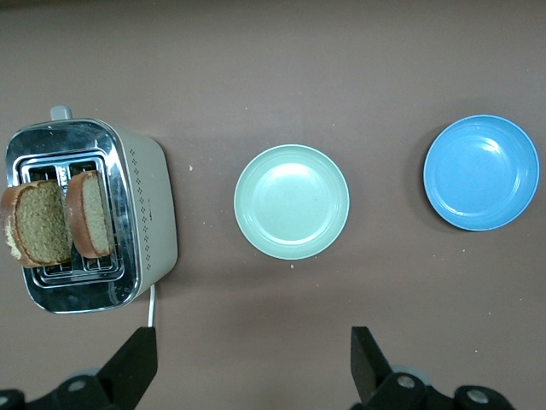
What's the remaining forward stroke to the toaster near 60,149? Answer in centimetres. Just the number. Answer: 25.5
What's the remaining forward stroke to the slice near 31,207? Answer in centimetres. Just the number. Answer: 22.9
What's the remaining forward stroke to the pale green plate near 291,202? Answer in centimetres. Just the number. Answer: 42.8
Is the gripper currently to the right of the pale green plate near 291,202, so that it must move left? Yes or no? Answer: no
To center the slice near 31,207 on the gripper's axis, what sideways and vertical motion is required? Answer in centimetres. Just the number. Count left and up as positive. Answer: [+28.1, +4.4]
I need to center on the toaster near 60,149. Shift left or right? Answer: left
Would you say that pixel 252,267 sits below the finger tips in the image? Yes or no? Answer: no
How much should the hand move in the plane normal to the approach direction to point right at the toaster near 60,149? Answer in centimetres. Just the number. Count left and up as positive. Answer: [+25.9, +11.4]
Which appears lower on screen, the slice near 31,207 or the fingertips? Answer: the fingertips
